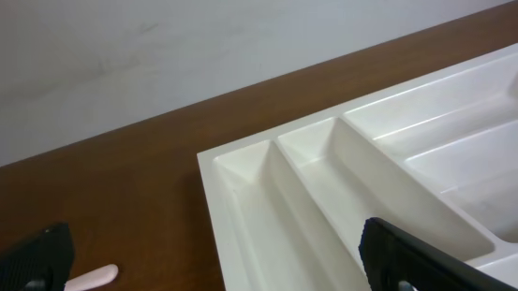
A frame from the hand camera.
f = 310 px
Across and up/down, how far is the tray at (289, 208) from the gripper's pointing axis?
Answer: The gripper should go 75mm to the right and 147mm down.
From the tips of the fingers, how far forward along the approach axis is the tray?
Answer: I'd say 183mm.
